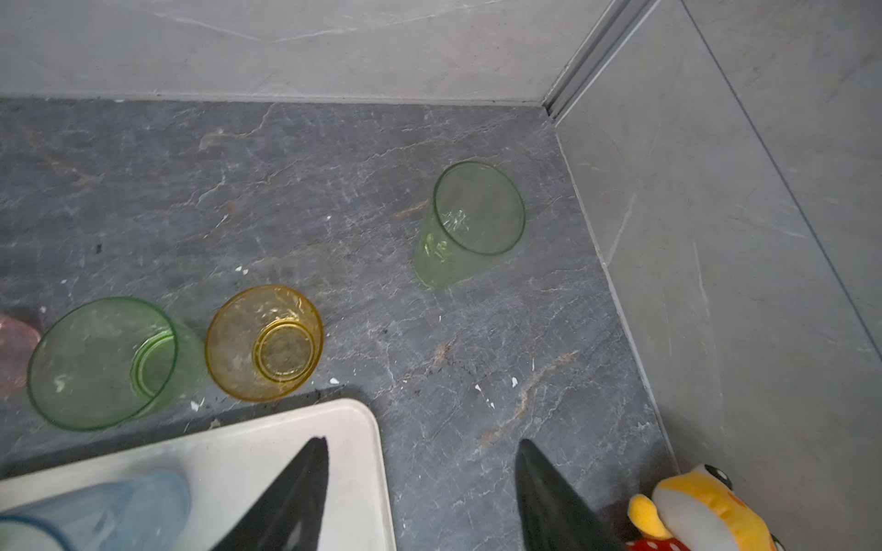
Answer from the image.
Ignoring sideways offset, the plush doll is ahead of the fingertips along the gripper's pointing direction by 12.0 cm.
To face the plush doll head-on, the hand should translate 27.5 cm right and 26.1 cm down.
